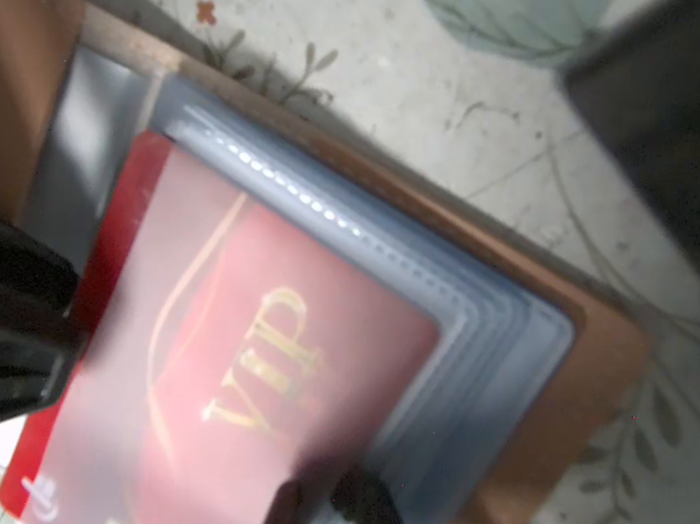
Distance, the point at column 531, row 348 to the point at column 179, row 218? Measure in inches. approx. 2 in
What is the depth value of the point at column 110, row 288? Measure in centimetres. approx. 10 cm
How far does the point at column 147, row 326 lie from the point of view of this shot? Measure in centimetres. approx. 10 cm
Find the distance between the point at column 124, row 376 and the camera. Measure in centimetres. approx. 10 cm
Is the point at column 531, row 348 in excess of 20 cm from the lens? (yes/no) no
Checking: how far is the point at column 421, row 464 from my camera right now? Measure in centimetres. approx. 9 cm
